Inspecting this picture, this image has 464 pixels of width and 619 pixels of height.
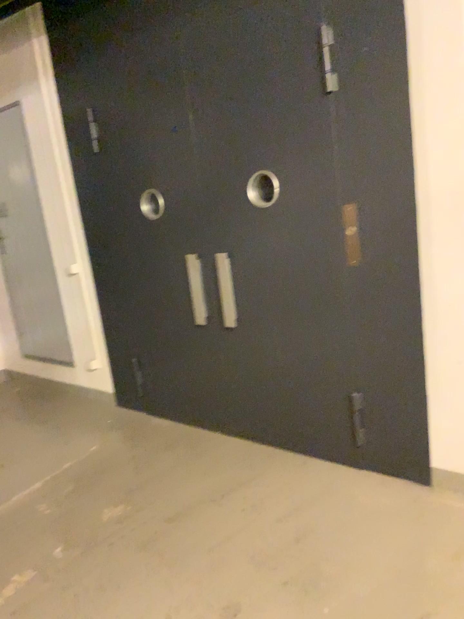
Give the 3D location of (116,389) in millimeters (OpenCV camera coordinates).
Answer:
(-932, 702, 4191)

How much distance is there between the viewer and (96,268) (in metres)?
3.99

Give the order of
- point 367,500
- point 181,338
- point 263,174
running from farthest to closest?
point 181,338
point 263,174
point 367,500

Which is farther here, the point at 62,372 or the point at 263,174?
the point at 62,372

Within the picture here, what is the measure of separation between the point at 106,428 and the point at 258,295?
159 centimetres

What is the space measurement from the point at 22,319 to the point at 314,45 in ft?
12.1

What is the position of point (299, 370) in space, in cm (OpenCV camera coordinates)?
(39, 38, 296)

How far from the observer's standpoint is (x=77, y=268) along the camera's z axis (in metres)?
4.14

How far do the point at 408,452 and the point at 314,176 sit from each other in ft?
4.82

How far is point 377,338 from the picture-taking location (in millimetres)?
2598

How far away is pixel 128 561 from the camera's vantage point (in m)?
2.31

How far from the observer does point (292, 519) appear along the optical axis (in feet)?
8.00

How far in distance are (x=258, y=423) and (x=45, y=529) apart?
1.35 meters

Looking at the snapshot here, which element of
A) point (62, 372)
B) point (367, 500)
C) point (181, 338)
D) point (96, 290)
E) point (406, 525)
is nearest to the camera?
point (406, 525)

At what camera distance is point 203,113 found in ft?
9.66

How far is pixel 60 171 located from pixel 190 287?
1518mm

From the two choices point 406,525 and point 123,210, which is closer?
point 406,525

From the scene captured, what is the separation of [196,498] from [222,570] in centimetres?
59

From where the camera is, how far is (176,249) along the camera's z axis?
3.37 metres

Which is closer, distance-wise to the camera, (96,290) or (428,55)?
(428,55)

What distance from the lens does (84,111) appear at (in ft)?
11.9

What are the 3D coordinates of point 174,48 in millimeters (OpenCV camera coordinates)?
(-327, -1462, 2973)

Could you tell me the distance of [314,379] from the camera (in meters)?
2.91
